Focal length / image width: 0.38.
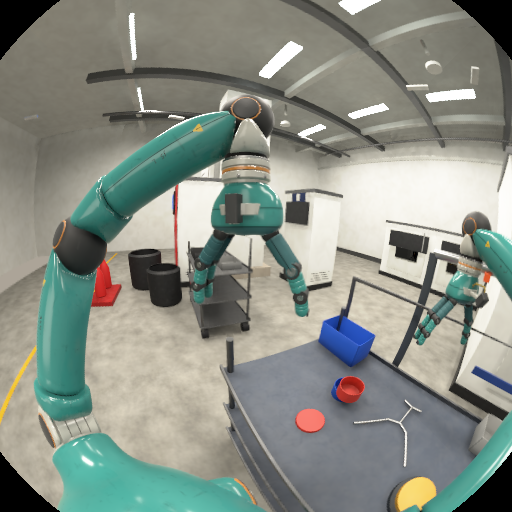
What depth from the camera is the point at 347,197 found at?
7586 mm

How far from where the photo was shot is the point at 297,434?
44.0 centimetres

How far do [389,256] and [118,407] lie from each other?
6291 millimetres

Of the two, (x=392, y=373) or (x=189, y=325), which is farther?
(x=189, y=325)

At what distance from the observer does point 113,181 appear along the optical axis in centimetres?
18.0

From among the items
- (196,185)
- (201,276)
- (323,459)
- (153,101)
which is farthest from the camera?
(153,101)

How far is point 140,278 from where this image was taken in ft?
10.242

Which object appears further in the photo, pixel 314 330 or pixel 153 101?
pixel 153 101

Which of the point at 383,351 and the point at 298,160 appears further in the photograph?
the point at 298,160

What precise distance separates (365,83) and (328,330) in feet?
17.091

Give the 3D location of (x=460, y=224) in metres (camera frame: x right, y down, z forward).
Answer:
(6.063, -0.934, 3.397)

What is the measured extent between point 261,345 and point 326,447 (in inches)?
69.72

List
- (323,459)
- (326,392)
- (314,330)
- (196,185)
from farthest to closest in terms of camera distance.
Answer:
(196,185) > (314,330) > (326,392) > (323,459)

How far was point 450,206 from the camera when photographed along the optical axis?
3.640 m

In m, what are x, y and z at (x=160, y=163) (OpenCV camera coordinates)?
(-0.107, -0.103, 0.182)

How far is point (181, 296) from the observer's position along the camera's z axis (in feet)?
9.767

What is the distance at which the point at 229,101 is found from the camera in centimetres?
17.5

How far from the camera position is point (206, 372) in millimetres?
1597

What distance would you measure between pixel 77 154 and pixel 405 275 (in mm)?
11625

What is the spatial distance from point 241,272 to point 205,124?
77.47 inches

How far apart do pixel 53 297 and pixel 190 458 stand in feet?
4.621

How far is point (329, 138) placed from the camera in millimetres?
6028

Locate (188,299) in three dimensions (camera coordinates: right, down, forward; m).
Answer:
(-1.138, 0.733, 3.086)
